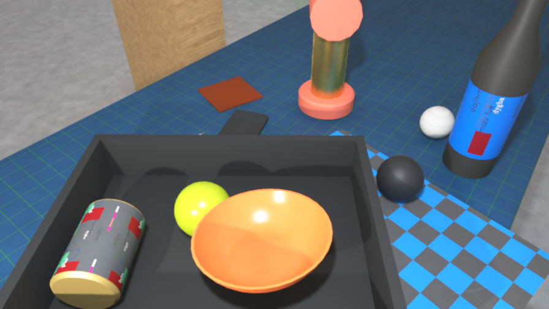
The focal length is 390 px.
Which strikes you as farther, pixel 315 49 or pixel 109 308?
pixel 315 49

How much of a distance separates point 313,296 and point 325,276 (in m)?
0.031

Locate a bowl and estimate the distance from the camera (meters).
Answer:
(261, 240), 0.477 meters

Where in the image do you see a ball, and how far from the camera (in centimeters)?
(437,122), 65.7 centimeters

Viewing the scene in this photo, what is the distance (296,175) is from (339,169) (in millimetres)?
67

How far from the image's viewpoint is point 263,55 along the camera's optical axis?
0.949 m

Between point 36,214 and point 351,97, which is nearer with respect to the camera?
point 36,214

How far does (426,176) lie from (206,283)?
377mm

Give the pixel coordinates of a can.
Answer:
[99, 255]

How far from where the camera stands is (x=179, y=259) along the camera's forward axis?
49.9cm

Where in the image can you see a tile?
(230, 94)

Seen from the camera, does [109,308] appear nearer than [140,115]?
Yes

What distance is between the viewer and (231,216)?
0.491m

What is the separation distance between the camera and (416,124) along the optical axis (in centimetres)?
72.7

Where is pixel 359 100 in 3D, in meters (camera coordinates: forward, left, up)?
(0.791, -0.173, 0.109)

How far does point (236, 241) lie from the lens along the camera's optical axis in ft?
1.568

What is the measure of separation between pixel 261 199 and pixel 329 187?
139 millimetres

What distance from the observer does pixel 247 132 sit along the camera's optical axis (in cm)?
70.0

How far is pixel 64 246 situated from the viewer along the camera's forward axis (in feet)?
1.579

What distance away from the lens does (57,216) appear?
1.530 ft

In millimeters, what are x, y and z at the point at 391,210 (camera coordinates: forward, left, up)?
(563, -169, -81)
